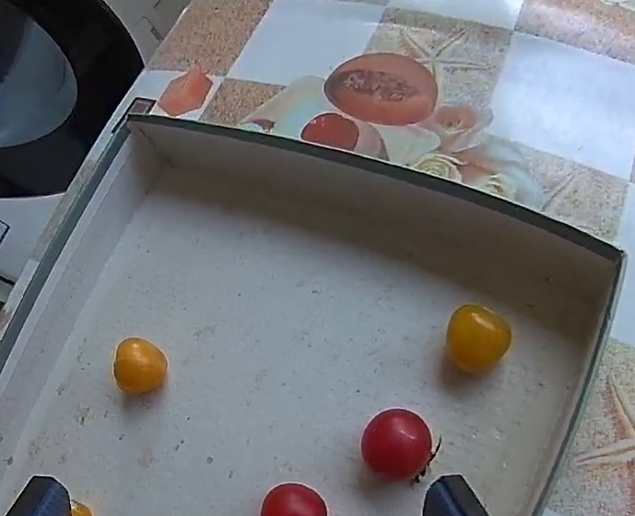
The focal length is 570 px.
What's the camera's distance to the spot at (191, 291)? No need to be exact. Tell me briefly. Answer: In camera coordinates, the spot at (191, 291) has a depth of 23 cm.
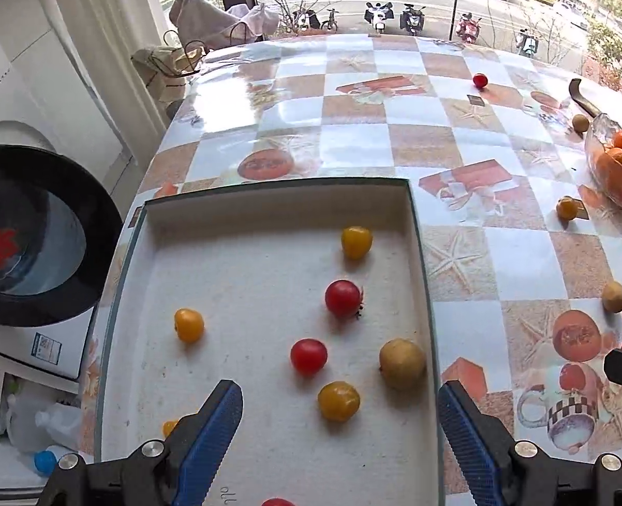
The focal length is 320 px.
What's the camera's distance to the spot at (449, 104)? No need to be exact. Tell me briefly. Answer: In camera coordinates, the spot at (449, 104) has a depth of 31 cm.
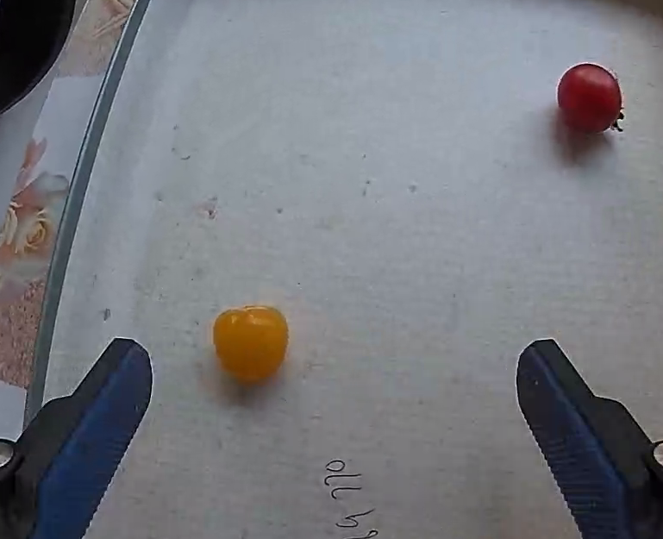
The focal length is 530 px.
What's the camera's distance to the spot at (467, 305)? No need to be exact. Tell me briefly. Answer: In camera coordinates, the spot at (467, 305) has a depth of 16 cm.
